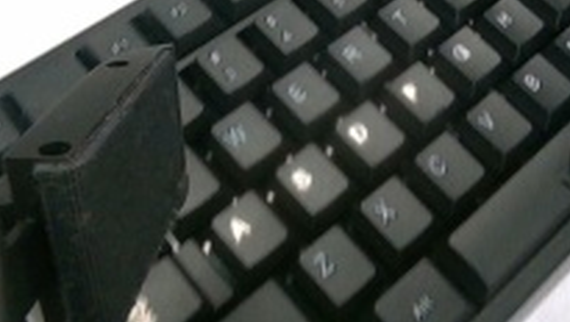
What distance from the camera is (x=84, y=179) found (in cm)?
7.8

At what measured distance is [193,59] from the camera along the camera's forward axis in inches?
6.33

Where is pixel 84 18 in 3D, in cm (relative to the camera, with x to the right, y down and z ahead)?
(-6.0, -4.4, 18.8)

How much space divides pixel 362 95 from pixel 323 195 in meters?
0.031

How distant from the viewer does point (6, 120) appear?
15.2cm

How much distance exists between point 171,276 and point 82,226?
2.32 inches

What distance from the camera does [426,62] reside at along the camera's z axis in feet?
0.532

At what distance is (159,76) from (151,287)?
5.3cm

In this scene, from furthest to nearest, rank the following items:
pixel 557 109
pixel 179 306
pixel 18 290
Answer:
pixel 557 109, pixel 179 306, pixel 18 290

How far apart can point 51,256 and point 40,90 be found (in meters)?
0.087

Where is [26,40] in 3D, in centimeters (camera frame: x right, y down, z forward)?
(-7.6, -3.6, 18.5)

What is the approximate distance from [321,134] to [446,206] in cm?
3.6

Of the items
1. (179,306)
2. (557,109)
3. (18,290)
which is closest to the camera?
(18,290)

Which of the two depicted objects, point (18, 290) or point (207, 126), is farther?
point (207, 126)

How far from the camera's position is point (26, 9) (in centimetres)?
19.0

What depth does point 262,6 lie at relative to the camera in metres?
0.171

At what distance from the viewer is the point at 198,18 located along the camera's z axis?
0.534 ft

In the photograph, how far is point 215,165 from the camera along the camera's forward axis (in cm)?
15.0

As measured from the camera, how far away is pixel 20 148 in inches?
3.14

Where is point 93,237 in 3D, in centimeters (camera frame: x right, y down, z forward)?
(-2.4, 1.0, 8.1)

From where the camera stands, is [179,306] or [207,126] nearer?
[179,306]

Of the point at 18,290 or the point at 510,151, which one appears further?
the point at 510,151

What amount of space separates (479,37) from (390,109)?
3.7 cm
